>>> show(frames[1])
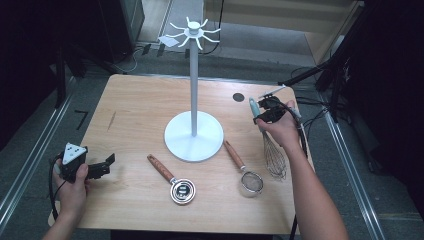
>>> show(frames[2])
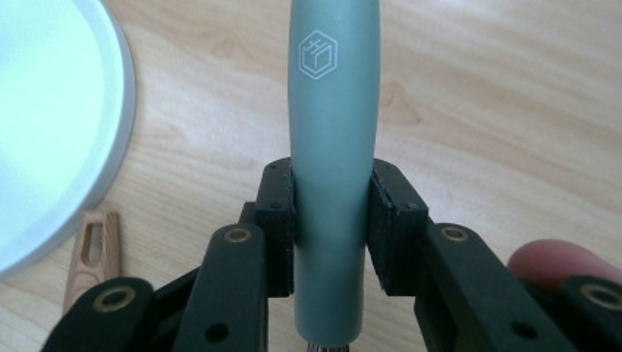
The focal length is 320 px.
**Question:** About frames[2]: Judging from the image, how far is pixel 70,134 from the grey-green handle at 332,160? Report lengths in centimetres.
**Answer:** About 16.4 cm.

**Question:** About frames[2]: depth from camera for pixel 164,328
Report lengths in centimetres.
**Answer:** About 6.1 cm.

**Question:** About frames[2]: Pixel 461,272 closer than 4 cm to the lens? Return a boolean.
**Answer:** False

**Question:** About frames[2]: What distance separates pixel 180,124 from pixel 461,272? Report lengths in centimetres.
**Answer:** About 17.1 cm.

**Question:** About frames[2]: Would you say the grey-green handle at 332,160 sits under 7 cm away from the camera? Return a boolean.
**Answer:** False

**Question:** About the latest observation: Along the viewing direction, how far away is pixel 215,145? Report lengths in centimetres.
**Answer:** About 18.4 cm.

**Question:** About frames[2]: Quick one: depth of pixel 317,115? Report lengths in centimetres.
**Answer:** About 8.2 cm.

